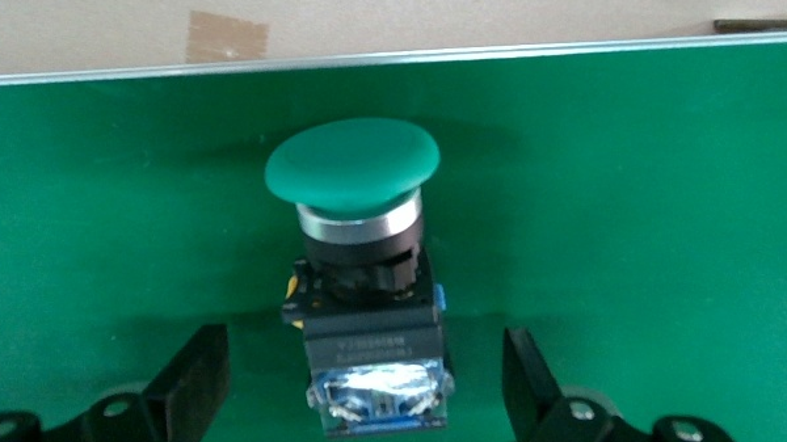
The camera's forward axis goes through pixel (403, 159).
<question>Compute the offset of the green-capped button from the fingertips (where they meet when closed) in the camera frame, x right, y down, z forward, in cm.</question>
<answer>-0.3, -5.8, -4.4</answer>
